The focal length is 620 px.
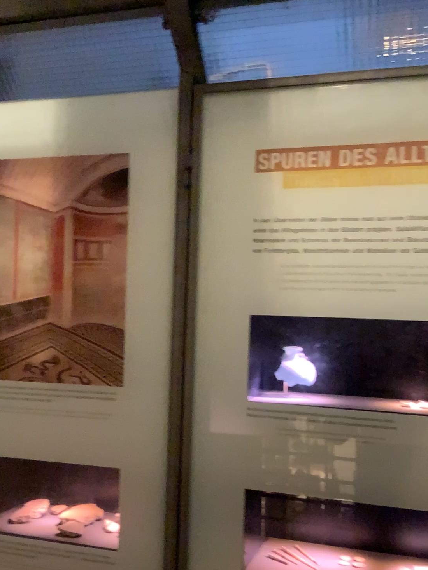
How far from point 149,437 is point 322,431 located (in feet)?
1.04

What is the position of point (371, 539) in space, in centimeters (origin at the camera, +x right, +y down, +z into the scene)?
(31, 50, 121)

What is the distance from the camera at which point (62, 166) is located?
123cm

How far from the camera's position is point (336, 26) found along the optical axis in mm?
1024

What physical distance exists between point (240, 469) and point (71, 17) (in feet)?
2.80

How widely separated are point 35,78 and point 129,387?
2.06ft

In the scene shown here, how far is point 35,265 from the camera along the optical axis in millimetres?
1231

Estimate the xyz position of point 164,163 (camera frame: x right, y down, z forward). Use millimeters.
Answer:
(-91, -225, 1158)

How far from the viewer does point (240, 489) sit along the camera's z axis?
42.2 inches

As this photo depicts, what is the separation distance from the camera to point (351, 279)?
3.39 feet

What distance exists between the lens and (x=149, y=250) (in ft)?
3.79

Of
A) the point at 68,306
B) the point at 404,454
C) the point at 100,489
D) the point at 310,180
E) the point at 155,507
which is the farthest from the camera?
the point at 100,489

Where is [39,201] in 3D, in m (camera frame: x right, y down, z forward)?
(-0.34, -0.17, 1.24)

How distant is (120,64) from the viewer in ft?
3.82

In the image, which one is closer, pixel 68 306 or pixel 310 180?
pixel 310 180

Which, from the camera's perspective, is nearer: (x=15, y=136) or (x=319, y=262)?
(x=319, y=262)

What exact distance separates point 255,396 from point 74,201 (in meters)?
0.51

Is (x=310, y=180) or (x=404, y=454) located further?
(x=310, y=180)

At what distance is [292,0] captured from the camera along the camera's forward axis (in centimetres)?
101

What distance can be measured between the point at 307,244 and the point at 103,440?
0.53 metres

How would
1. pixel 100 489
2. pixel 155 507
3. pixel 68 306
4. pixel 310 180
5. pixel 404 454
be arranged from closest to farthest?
pixel 404 454
pixel 310 180
pixel 155 507
pixel 68 306
pixel 100 489

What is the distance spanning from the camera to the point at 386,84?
1034 mm

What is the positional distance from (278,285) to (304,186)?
6.9 inches
